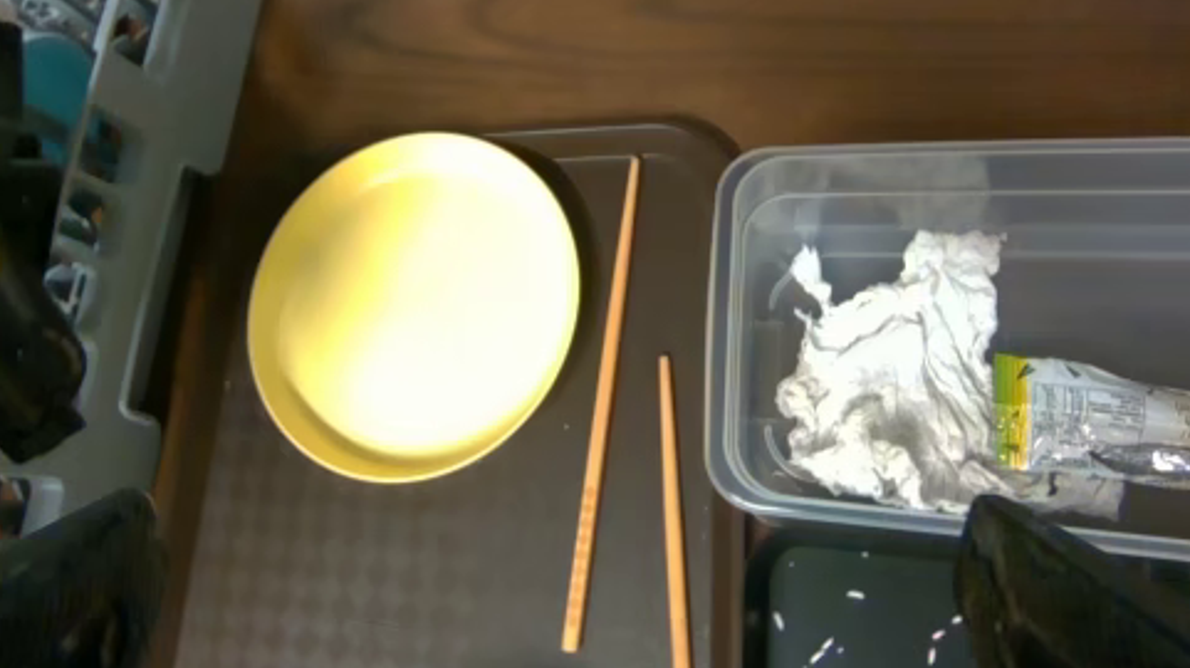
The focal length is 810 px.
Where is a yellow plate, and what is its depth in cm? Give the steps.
Location: (416, 280)
Edges: (413, 137), (413, 478)
Apparent span = 478 - 137 = 341 px
Real span ~ 18.5 cm
Depth = focal length * real span / apparent span = 810 * 18.5 / 341 = 43.9 cm
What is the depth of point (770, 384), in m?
0.355
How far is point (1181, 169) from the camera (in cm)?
30.3
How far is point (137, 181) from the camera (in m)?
0.438
